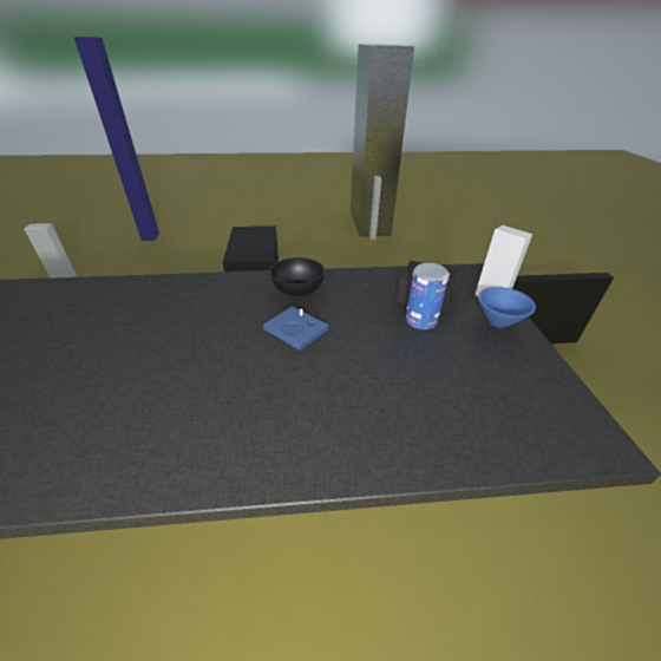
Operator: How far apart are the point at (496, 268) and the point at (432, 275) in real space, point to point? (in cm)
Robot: 20.2 cm
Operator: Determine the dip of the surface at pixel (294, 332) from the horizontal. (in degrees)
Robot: 6 degrees
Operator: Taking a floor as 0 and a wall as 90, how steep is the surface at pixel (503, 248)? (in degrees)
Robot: 90 degrees
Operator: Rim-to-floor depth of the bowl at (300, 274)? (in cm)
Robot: 4.6 cm
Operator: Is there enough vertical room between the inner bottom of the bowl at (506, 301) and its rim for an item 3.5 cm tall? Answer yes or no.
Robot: Yes
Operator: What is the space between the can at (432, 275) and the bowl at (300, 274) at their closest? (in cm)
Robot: 19.7 cm
